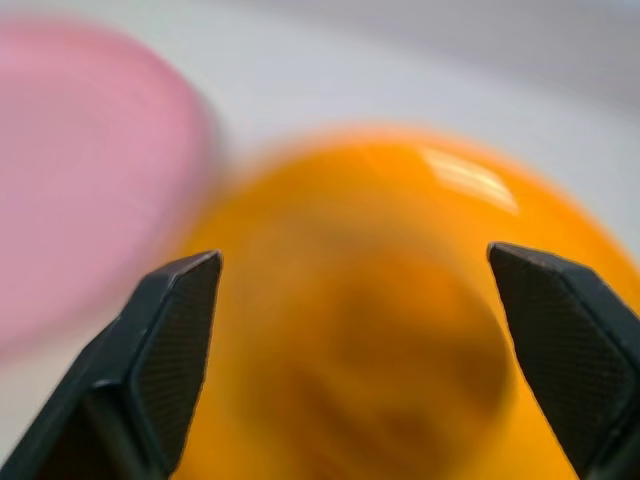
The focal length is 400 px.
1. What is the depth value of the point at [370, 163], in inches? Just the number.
7.5
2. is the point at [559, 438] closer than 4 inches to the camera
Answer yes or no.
yes
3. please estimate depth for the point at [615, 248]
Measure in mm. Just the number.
168
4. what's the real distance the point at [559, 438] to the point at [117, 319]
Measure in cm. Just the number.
8.4
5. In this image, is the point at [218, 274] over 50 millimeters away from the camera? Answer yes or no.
yes
